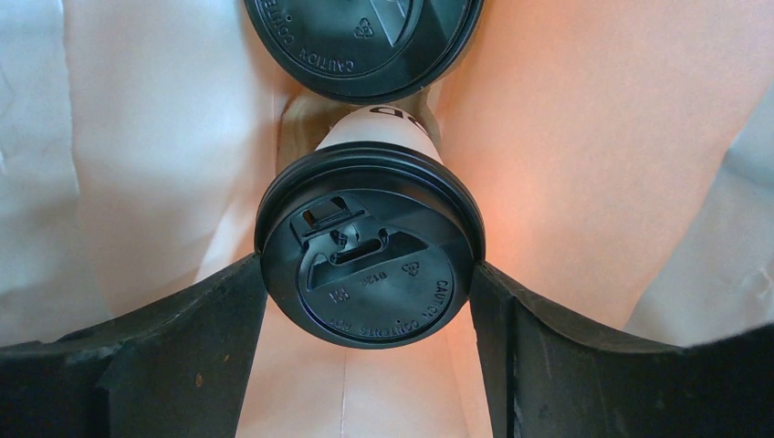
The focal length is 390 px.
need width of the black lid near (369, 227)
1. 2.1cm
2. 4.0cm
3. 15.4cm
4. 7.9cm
4. 7.9cm
